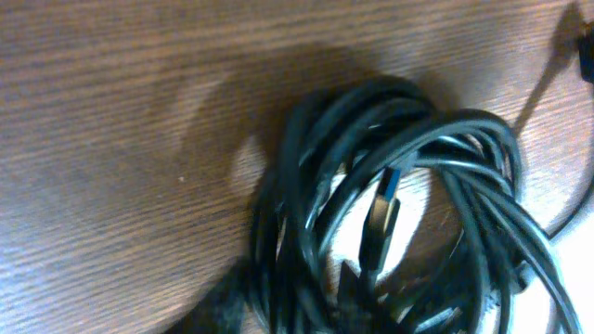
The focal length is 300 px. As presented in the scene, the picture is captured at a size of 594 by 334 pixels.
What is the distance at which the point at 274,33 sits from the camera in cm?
9.2

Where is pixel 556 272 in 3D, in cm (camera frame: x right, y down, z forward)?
(11.0, 4.5, 12.7)

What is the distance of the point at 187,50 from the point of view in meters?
0.085

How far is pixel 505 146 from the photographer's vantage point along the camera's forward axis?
116mm

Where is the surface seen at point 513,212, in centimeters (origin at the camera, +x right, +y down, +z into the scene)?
(8.6, 1.8, 11.8)

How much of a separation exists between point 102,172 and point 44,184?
0.047ft

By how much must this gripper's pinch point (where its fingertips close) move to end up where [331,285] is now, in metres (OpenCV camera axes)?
(0.015, 0.014, 0.027)

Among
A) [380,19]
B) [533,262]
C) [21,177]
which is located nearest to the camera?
[21,177]

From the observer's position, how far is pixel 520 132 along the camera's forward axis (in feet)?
0.471

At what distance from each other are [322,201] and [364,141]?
24 mm

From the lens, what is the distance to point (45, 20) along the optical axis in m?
0.073

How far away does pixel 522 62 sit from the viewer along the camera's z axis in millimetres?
132

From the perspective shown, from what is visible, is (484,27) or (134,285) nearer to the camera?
(134,285)

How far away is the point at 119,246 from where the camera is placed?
0.093 meters

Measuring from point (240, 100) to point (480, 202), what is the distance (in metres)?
0.103

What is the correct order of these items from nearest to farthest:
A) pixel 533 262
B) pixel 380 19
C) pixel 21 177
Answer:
1. pixel 21 177
2. pixel 380 19
3. pixel 533 262

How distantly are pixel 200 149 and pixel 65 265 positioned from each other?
5.3cm

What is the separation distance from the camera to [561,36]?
0.136m

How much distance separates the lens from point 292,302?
9.7 cm

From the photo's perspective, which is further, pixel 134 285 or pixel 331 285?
pixel 331 285

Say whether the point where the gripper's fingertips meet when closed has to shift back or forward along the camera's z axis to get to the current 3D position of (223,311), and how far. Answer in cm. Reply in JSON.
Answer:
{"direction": "back", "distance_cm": 3.3}

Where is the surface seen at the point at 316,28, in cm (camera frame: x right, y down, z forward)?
(0.6, -4.5, 9.6)

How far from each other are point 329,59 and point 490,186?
7.8 cm

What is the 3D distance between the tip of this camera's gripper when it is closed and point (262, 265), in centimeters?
1.2

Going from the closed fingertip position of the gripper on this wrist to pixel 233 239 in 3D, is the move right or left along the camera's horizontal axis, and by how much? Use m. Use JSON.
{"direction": "left", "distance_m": 0.022}

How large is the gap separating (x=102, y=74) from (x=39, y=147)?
0.083 feet

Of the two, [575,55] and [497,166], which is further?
[575,55]
